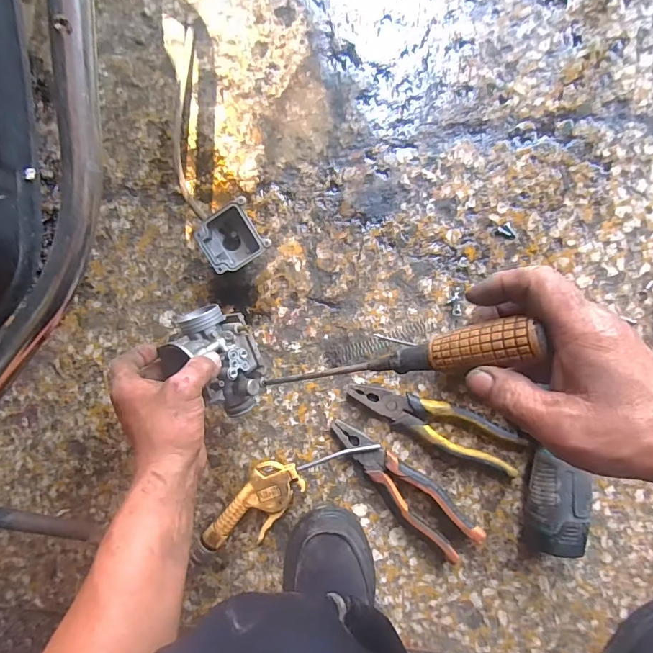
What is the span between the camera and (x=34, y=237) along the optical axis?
0.765ft

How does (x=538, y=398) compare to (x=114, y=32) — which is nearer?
(x=538, y=398)

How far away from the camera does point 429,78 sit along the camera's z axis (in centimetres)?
49.8

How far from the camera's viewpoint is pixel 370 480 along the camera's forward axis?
472 millimetres

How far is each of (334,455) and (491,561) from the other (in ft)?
0.68

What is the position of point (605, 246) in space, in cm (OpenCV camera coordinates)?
(28.7, -7.9, 47.9)

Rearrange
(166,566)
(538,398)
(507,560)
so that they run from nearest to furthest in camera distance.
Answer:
(538,398) → (166,566) → (507,560)

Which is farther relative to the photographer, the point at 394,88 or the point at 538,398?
the point at 394,88

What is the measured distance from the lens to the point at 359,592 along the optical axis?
42.1 centimetres

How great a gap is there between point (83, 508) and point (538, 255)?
1.958 ft

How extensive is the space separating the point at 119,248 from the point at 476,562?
21.36 inches

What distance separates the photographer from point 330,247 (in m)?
0.49

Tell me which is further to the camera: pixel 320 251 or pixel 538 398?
pixel 320 251

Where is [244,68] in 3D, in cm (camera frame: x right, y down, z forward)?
(-9.5, -28.7, 50.4)

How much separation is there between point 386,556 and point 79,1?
1.733 feet

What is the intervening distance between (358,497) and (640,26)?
0.56m

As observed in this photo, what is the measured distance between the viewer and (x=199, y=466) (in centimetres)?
33.4

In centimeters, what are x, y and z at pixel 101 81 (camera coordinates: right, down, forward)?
(-26.3, -28.1, 50.5)

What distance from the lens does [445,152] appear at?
19.33 inches

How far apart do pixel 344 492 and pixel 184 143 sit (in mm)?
440

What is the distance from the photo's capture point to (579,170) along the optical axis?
1.584ft

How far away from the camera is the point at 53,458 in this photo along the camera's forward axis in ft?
1.60

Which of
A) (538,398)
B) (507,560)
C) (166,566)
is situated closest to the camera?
(538,398)
